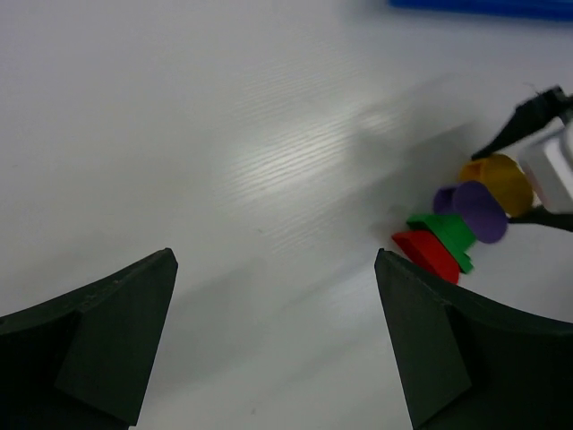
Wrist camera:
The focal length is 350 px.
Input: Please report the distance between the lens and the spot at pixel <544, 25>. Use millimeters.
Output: Close to 376 millimeters.
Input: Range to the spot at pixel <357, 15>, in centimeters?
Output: Somewhere near 31.8 centimeters.
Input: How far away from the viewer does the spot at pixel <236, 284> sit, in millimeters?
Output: Close to 289 millimeters.
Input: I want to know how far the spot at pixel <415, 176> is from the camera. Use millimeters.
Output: Close to 333 millimeters.
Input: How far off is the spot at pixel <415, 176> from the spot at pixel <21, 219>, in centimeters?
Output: I'd say 32.6 centimeters.
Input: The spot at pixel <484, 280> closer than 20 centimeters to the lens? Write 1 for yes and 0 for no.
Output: 0
